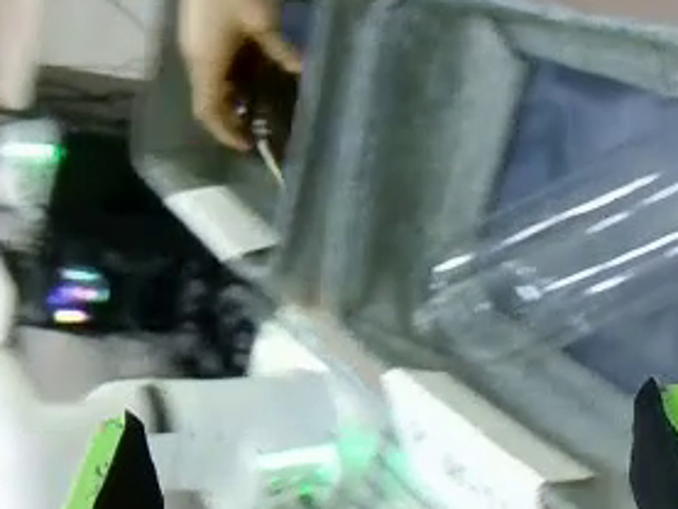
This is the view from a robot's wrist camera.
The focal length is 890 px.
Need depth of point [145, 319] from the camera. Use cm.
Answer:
230.4 centimetres
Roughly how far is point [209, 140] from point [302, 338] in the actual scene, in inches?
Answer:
9.4 inches
